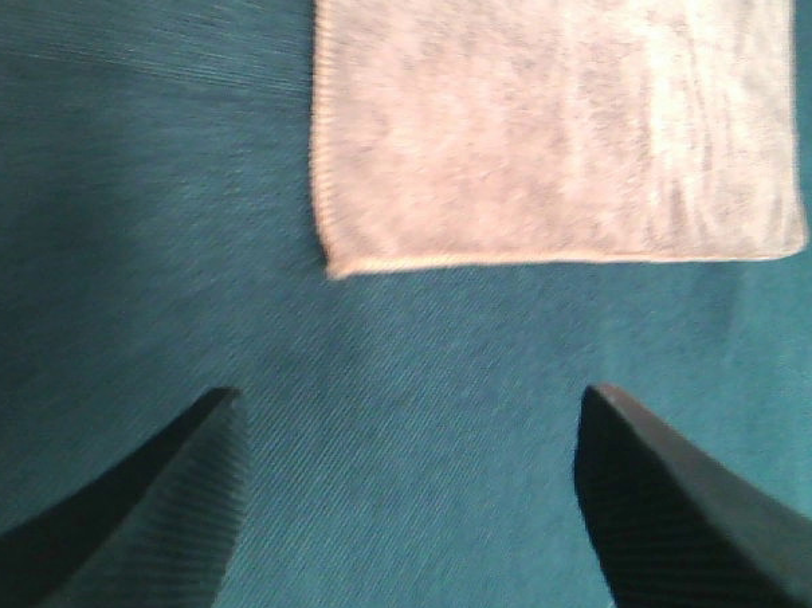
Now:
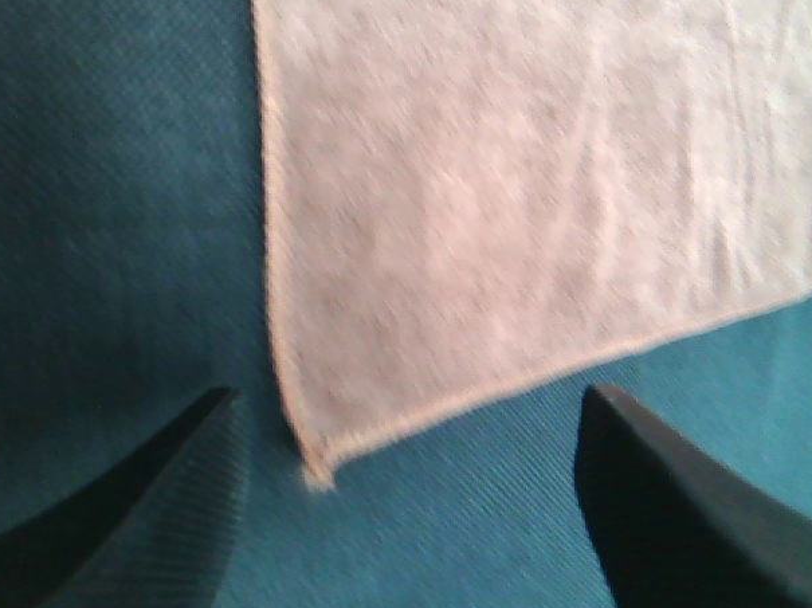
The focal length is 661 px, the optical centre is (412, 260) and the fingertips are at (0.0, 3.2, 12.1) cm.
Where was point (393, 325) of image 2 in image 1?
[401, 191]
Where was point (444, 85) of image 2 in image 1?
[446, 32]
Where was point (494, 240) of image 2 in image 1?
[480, 149]
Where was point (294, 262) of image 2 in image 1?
[332, 131]
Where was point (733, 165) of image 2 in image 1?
[692, 136]
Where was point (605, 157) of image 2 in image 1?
[574, 107]
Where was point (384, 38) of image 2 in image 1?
out of view
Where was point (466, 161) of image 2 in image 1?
[460, 88]
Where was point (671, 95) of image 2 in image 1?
[634, 71]
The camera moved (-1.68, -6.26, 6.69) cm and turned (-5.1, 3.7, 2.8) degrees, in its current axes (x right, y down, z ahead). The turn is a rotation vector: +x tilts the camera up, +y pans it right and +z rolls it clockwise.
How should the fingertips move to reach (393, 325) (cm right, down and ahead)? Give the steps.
In image 1: (401, 191)
Lens distortion: small
With the camera's turn undone = (401, 191) rotated by (5.1, -3.7, -2.8) degrees = (353, 132)
Disparity in y = 132 − 325 = -193 px
Pixels from centre = 132 − 260 = -128 px
Depth = (focal length × move down − pixels from centre × move ahead) ÷ disparity = (661 × (-6.26) − (-128) × 6.69) ÷ (-193) = (-4137.86 − (-856.32)) ÷ (-193) = -3281.54 ÷ (-193) = 17.0 cm
Right of the camera = (x − centre x) × depth ÷ focal length = (393 − 412) × 17.0 ÷ 661 = -0.5 cm
Down from the camera = (y − centre y) × depth ÷ focal length = (325 − 260) × 17.0 ÷ 661 = 1.7 cm
Offset = (right, down, depth) − fingertips = (-0.5, 1.7, 17.0) − (0.0, 3.2, 12.1) = (-0.5, -1.5, 4.9) cm
Is that point where the fingertips would close? no
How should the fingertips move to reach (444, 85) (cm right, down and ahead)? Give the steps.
In image 1: (446, 32)
Lens distortion: small
With the camera's turn undone = (446, 32) rotated by (5.1, -3.7, -2.8) degrees = (391, -36)
Disparity in y = -36 − 85 = -121 px
Pixels from centre = -36 − 260 = -296 px
Depth = (focal length × move down − pixels from centre × move ahead) ÷ disparity = (661 × (-6.26) − (-296) × 6.69) ÷ (-121) = (-4137.86 − (-1980.24)) ÷ (-121) = -2157.62 ÷ (-121) = 17.8 cm
Right of the camera = (x − centre x) × depth ÷ focal length = (444 − 412) × 17.8 ÷ 661 = 0.9 cm
Down from the camera = (y − centre y) × depth ÷ focal length = (85 − 260) × 17.8 ÷ 661 = -4.7 cm
Offset = (right, down, depth) − fingertips = (0.9, -4.7, 17.8) − (0.0, 3.2, 12.1) = (0.9, -7.9, 5.7) cm
Is that point where the fingertips would close? no
